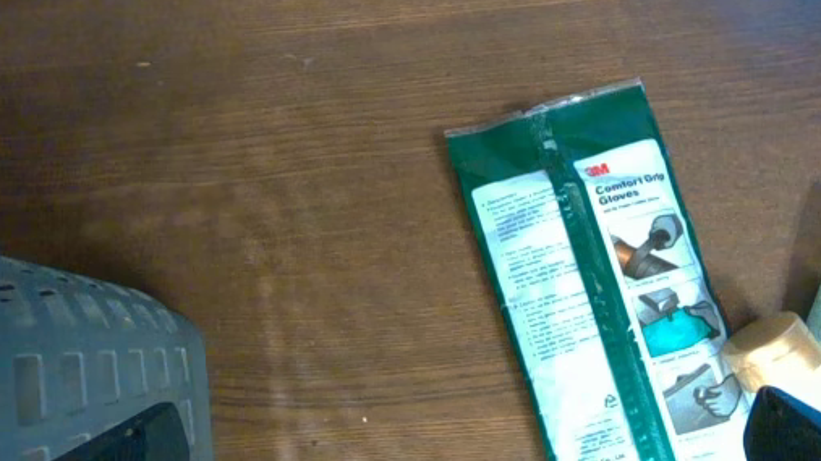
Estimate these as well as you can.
To get to the packet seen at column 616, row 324, which way along the depth axis does the grey slotted bin seen at column 65, row 350 move, closer to the camera or farther from it?
Answer:
farther
The grey slotted bin seen at column 65, row 350 stays where it is. Does the packet need to be moved left or right to reach it?
Answer:
left
Quick check: is the tan cap seen at column 773, row 351 narrow enough for fingers that open to 8 cm? Reply YES or NO.
Answer:
YES
